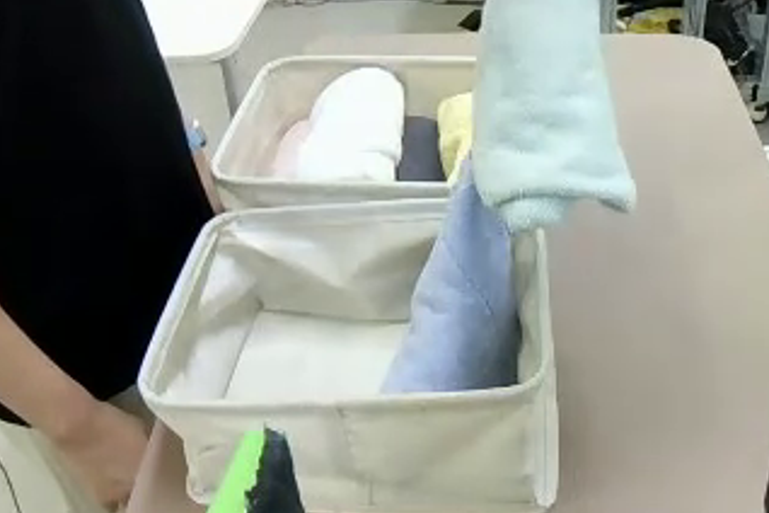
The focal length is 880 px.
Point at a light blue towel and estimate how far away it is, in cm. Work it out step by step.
Position in the image: (463, 332)
Endpoints: (421, 279), (515, 310)
Apparent size = sqrt((515 - 421)^2 + (310 - 279)^2) = 99 px
Real size: about 7.3 cm
Distance = focal length * real size / apparent size = 880 * 7.3 / 99 = 64.9 cm
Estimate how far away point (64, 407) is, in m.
0.672
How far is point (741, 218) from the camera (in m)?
0.901
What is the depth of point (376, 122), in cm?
81.9
